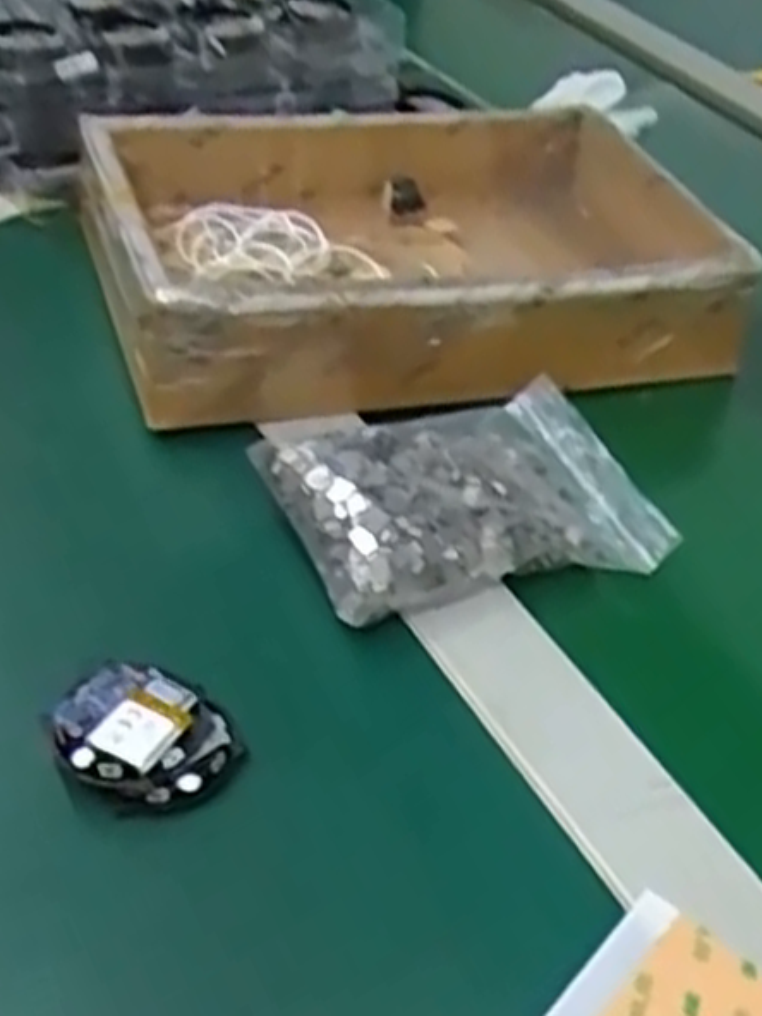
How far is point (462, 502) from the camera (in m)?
0.451
